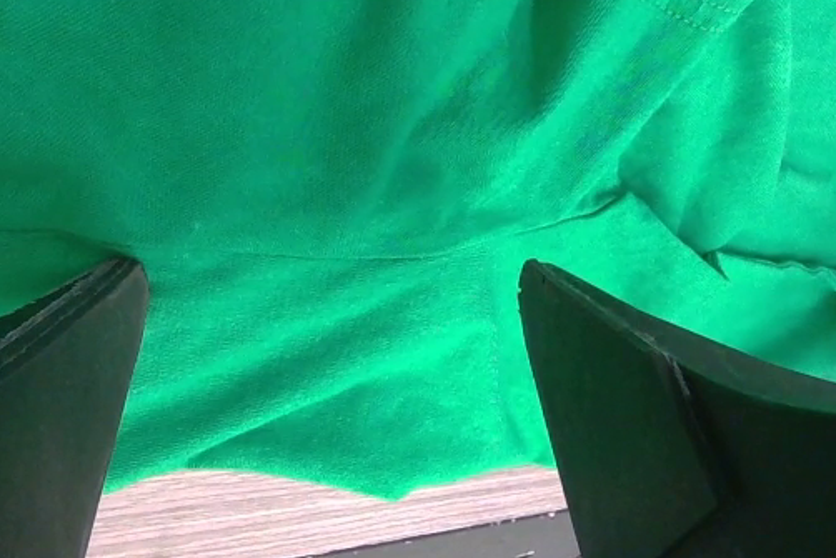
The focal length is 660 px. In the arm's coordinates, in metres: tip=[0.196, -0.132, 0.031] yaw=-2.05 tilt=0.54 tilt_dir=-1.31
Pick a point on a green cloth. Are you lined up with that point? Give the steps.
Green cloth: at (333, 54)
Spot straight below the gripper: (305, 237)
Gap right in the image ≈ 0.010 m
Gap up in the image ≈ 0.044 m
Image right, in the arm's axes = (cos(yaw), sin(yaw)) = (cos(-2.05), sin(-2.05)) = (-0.461, -0.887)
Image up, in the arm's axes = (-sin(yaw), cos(yaw)) = (0.887, -0.461)
Move = gap right × image right + gap up × image up = 0.010 × (-0.461, -0.887) + 0.044 × (0.887, -0.461) = (0.034, -0.029) m
Target = tip + move = (0.196, -0.132) + (0.034, -0.029) = (0.230, -0.161) m
Distance to move = √(0.034² + (-0.029)²) = 0.045 m
Lined up (within 0.02 m)? 0.045 ≥ 0.02, so no
